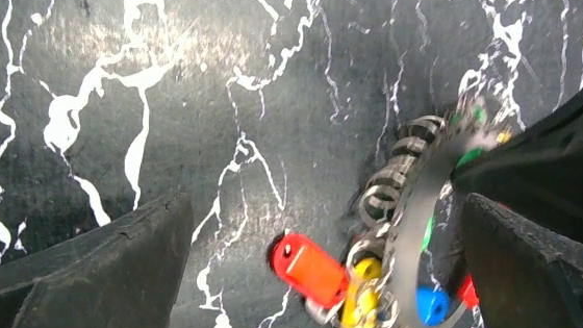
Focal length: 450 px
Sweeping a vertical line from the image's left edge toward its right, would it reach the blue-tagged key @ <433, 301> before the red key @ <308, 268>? no
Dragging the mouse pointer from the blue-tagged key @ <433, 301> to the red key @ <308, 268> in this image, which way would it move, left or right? left
